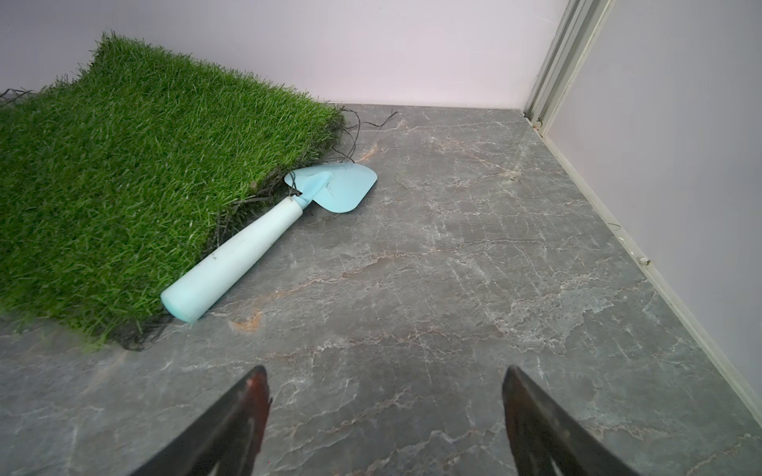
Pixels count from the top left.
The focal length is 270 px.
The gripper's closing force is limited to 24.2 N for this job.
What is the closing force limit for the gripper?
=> 24.2 N
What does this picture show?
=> A light blue hand trowel lies on a gray marble-patterned surface against the edge of a piece of artificial grass, with two dark gripper fingers at the bottom of the view.
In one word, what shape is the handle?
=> Cylindrical
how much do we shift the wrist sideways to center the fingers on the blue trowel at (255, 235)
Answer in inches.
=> Left by 3.6 in.
